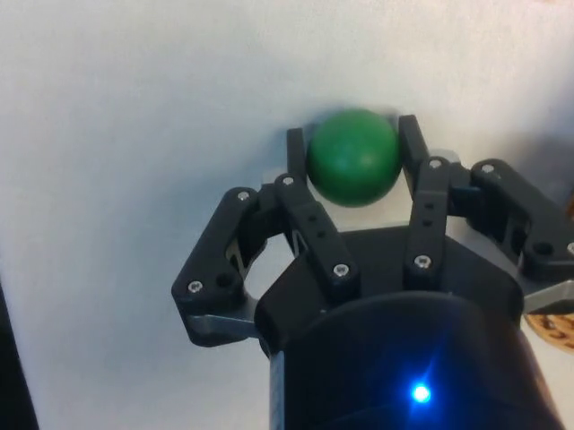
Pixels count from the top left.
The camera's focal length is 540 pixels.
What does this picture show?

A black robot gripper with a glowing blue light holds a green ball between its fingers over a pale white surface.

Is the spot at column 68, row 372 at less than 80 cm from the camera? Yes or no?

Yes.

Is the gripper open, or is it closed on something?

Closed on a ball

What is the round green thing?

It is a ball.

